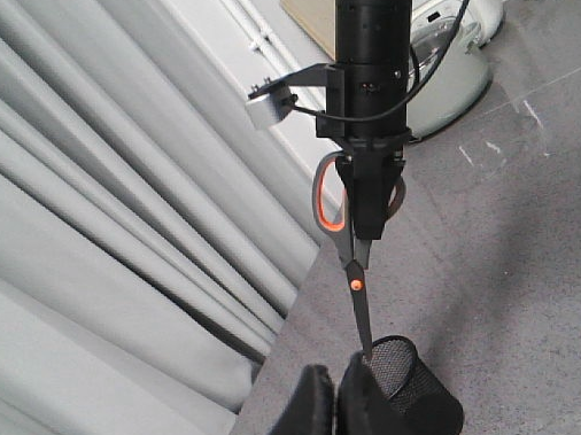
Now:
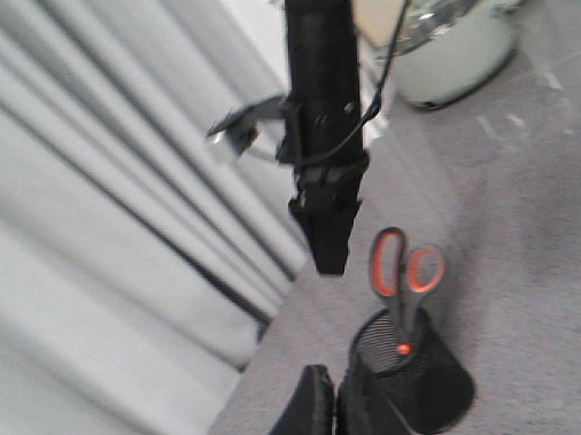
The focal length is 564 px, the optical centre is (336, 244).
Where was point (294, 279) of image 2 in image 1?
[286, 316]
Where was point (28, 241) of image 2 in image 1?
[27, 296]
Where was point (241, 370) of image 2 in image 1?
[237, 411]
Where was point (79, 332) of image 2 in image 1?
[80, 381]
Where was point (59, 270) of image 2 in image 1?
[58, 322]
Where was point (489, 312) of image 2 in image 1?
[474, 338]
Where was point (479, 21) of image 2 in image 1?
[454, 57]
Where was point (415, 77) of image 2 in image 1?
hidden
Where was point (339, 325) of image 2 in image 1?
[333, 359]
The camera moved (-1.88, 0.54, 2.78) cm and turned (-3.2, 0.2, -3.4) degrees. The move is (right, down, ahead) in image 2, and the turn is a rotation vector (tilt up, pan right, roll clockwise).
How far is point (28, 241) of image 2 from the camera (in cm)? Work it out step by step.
Match in image 1: (27, 296)
Lens distortion: small
Without the rotation = (27, 296) rotated by (3.2, -0.2, 3.4) degrees = (24, 246)
Shift in y = 246 - 241 = 5 px, too small to triangulate
Depth by eye ≈ 63.6 cm
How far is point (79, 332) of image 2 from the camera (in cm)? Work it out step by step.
Match in image 1: (80, 381)
Lens distortion: small
Without the rotation = (80, 381) rotated by (3.2, -0.2, 3.4) degrees = (74, 333)
Shift in x = 74 - 79 = -5 px, too small to triangulate
Depth by eye ≈ 66.0 cm
